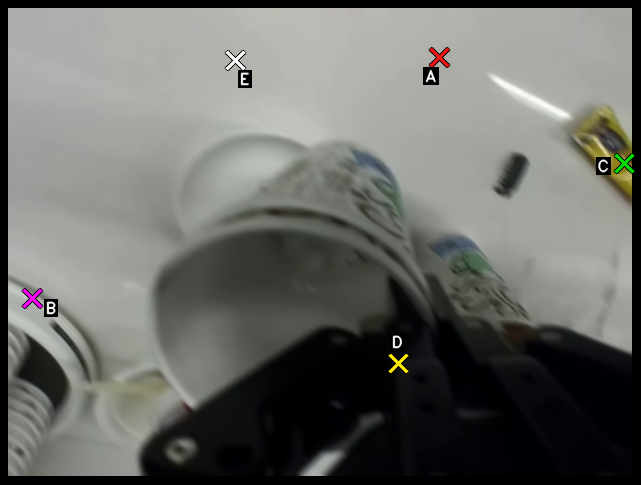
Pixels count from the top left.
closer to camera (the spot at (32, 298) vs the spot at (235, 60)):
The spot at (235, 60).
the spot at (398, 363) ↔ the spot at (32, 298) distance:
36.4 cm.
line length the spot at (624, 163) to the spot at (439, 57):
15.8 cm.
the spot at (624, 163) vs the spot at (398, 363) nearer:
The spot at (398, 363).
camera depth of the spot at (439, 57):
29.5 cm.
